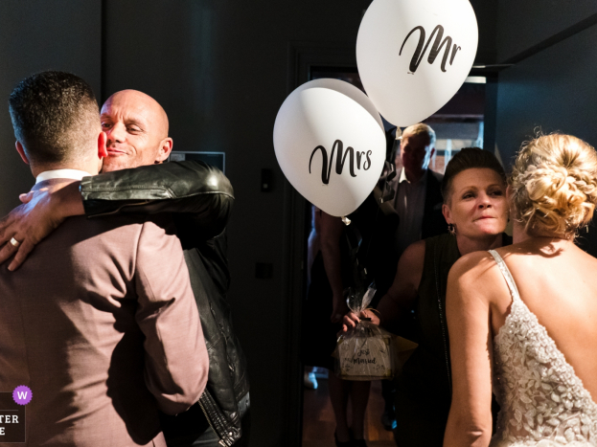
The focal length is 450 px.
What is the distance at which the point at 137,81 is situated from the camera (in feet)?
9.04

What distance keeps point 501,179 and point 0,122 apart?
2695 mm

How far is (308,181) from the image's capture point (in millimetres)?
1679

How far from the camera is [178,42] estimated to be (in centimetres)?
276

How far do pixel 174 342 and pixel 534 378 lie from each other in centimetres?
90

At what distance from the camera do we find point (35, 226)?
0.94 metres

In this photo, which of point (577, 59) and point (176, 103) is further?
point (176, 103)

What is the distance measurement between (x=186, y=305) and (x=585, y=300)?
988mm

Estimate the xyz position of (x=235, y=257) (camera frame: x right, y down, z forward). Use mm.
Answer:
(-399, 217, 2821)

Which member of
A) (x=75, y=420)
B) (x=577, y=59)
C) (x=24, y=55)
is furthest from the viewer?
(x=24, y=55)

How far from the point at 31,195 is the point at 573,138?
4.35ft

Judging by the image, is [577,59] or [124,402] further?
[577,59]

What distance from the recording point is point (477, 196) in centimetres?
160

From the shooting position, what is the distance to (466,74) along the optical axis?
170 centimetres

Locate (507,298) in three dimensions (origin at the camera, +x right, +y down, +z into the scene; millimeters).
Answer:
(531, 190, 1140)

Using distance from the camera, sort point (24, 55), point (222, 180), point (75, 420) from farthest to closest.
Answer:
point (24, 55)
point (222, 180)
point (75, 420)

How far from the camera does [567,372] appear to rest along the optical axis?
1120mm

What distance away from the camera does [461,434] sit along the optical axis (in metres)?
1.16

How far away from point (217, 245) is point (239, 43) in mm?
1750

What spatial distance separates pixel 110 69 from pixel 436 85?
2.06 metres

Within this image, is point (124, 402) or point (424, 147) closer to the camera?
point (124, 402)

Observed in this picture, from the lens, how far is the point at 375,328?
1.73 m

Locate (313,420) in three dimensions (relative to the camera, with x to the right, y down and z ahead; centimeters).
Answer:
(11, 146, 331)
